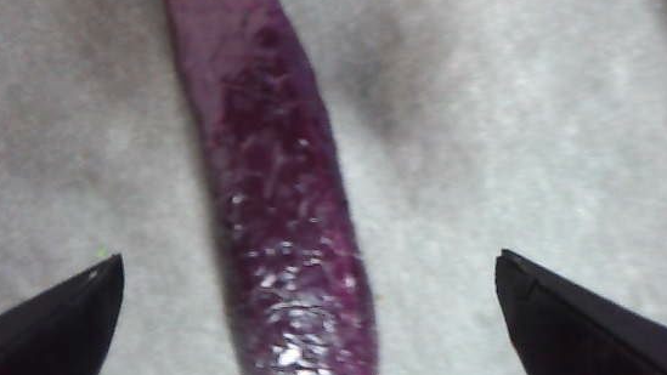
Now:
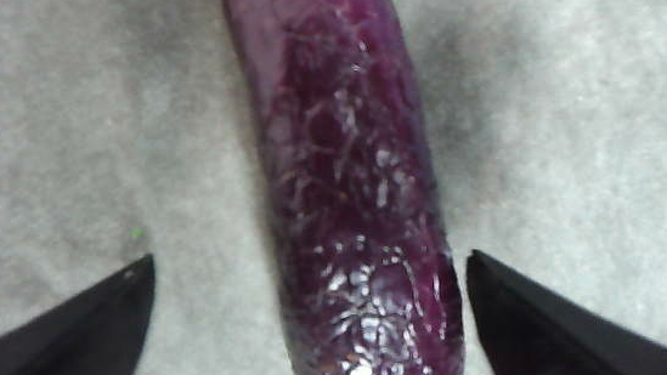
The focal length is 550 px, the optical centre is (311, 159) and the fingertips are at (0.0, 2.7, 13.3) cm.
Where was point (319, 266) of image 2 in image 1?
[253, 267]
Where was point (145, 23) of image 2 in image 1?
[109, 75]
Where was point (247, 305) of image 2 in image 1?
[198, 314]
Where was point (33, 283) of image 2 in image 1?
[10, 297]
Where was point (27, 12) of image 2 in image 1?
[10, 67]
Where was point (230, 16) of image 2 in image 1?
[180, 70]
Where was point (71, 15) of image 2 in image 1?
[47, 69]
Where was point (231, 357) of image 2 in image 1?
[185, 361]
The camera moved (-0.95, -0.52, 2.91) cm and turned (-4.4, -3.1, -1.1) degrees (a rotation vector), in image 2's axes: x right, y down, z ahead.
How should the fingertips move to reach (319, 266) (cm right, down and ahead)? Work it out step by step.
In image 1: (253, 267)
Lens distortion: small
With the camera's turn undone = (253, 267) rotated by (4.4, 3.1, 1.1) degrees = (282, 223)
Disparity in y = 223 − 266 = -43 px
Pixels from centre = 223 − 159 = 64 px
Depth = (focal length × move down − pixels from centre × move ahead) / disparity = (550 × (-0.52) − 64 × 2.91) / (-43) = (-286 − 186.24) / (-43) = -472.24 / (-43) = 11.0 cm
Right of the camera = (x − centre x) × depth / focal length = (319 − 311) × 11.0 / 550 = 0.2 cm
Down from the camera = (y − centre y) × depth / focal length = (266 − 159) × 11.0 / 550 = 2.1 cm
Offset = (right, down, depth) − fingertips = (0.2, 2.1, 11.0) − (0.0, 2.7, 13.3) = (0.2, -0.6, -2.3) cm
Would closing now pinch that exact spot? maybe
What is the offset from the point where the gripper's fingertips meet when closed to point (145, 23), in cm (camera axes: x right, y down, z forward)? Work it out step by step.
In image 1: (109, 75)
Lens distortion: small
With the camera's turn undone = (109, 75) rotated by (4.4, 3.1, 1.1) degrees = (141, 30)
Disparity in y = 30 − 23 = 7 px, too small to triangulate
Depth ≈ 13.6 cm
Right of the camera = (x − centre x) × depth / focal length = (145 − 311) × 13.6 / 550 = -4.1 cm
Down from the camera = (y − centre y) × depth / focal length = (23 − 159) × 13.6 / 550 = -3.4 cm
Offset = (right, down, depth) − fingertips = (-4.1, -3.4, 13.6) − (0.0, 2.7, 13.3) = (-4.1, -6.1, 0.3) cm
Would closing now pinch that exact spot? no
